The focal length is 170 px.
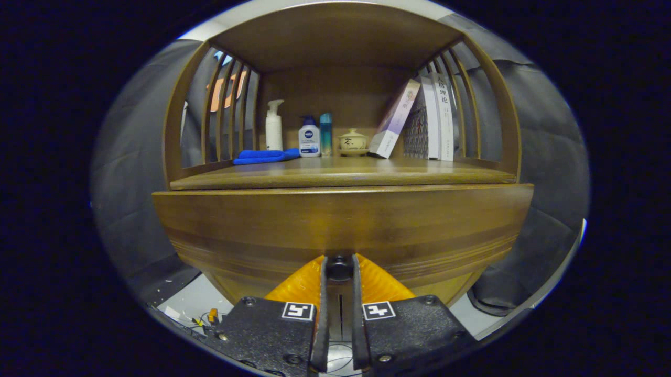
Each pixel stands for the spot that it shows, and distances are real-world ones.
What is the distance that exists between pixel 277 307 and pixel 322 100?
1.847 ft

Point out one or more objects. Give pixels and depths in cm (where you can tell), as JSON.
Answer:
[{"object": "blue cloth", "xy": [264, 156], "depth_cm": 36.7}, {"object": "countertop", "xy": [341, 175]}, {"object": "dark drawer knob", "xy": [339, 266], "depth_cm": 12.3}]

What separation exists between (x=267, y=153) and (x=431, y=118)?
397mm

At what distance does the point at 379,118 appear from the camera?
47.5 cm

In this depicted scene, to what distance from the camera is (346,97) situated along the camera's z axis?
0.451m

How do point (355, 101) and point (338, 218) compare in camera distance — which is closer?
point (338, 218)

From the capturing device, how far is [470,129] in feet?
0.859

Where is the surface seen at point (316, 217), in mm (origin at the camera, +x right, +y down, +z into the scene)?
(-20, 20, 135)

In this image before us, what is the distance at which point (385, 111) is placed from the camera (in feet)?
1.507

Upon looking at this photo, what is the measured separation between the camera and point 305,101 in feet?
1.493

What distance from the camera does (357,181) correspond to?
0.434ft

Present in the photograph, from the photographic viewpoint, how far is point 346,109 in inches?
18.40

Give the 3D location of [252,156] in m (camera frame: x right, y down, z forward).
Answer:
(-0.213, -0.109, 0.366)

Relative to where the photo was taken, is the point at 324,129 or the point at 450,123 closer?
the point at 450,123

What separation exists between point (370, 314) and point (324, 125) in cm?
48.5

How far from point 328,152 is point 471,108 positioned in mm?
398

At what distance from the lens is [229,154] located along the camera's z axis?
0.345 m

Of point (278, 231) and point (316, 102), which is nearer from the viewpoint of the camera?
point (278, 231)
